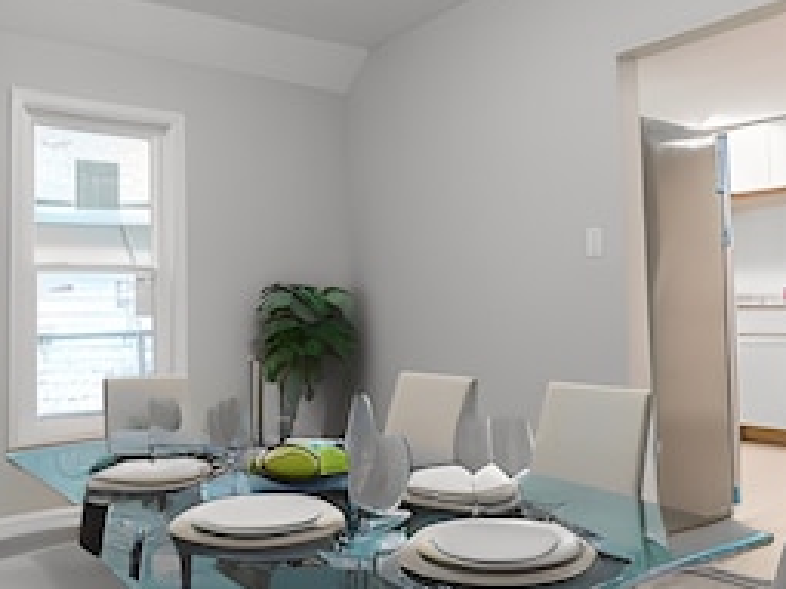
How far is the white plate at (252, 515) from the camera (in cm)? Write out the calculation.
Edges: (180, 517), (342, 513)
Actual size: about 31.3 cm
Size in pixels = sqrt((342 - 180)^2 + (517 - 513)^2) = 162 px
Focal length: about 800 px
Depth = focal length * actual size / size in pixels = 800 * 31.3 / 162 = 154.6 cm
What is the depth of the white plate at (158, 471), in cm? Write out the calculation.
Edges: (93, 473), (211, 469)
Actual size: about 28.8 cm
Size in pixels = sqrt((211 - 93)^2 + (473 - 469)^2) = 118 px
Depth = focal length * actual size / size in pixels = 800 * 28.8 / 118 = 195.3 cm
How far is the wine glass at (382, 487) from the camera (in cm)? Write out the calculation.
Edges: (386, 432), (370, 531)
Actual size: about 18.9 cm
Size in pixels = sqrt((386 - 370)^2 + (531 - 432)^2) = 100 px
Depth = focal length * actual size / size in pixels = 800 * 18.9 / 100 = 151.2 cm
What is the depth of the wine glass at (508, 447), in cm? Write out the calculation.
Edges: (511, 416), (511, 476)
Actual size: about 12.8 cm
Size in pixels = 476 - 416 = 60 px
Depth = focal length * actual size / size in pixels = 800 * 12.8 / 60 = 170.7 cm
